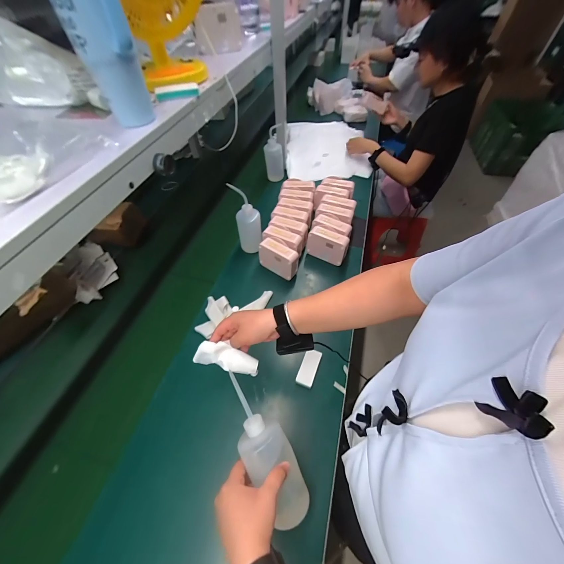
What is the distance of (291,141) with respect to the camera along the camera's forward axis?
123.3 cm

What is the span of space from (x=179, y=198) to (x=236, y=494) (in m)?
1.160

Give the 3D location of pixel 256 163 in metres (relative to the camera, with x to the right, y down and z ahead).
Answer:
(-0.108, -0.495, 1.066)

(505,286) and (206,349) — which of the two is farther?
(206,349)

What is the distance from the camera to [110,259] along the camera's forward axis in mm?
851

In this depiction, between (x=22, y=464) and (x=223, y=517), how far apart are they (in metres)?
0.618

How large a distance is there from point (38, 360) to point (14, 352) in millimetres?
65

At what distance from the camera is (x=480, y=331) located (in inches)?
9.03

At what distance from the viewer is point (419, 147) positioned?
0.977 m

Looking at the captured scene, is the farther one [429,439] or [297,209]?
[297,209]

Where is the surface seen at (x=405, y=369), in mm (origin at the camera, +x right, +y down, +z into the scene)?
(138, 98, 285)

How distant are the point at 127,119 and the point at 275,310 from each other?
44.1cm

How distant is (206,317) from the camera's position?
2.381ft

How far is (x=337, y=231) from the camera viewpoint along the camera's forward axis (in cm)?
79.3

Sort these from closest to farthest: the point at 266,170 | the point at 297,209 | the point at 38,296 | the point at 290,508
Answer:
1. the point at 290,508
2. the point at 38,296
3. the point at 297,209
4. the point at 266,170

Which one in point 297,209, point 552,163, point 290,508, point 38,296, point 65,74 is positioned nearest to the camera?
point 290,508

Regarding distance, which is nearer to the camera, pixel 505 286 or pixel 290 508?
pixel 505 286

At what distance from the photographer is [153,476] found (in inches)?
21.56

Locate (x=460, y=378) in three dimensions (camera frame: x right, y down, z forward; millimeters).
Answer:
(152, 82, 216)

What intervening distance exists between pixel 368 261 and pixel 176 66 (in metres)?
1.348

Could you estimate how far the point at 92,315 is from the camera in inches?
31.11

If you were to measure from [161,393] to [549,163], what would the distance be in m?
2.071

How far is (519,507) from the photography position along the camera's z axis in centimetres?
15.4
